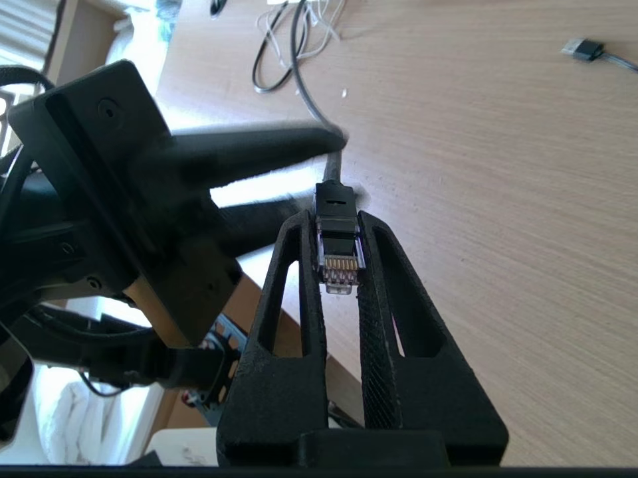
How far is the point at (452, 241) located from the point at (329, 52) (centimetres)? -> 34.2 cm
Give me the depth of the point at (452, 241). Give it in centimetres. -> 41.6 cm
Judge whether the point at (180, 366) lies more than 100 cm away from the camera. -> no
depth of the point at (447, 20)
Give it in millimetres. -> 464 mm
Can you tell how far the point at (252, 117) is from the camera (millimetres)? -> 725 mm
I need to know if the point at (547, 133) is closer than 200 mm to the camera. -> no
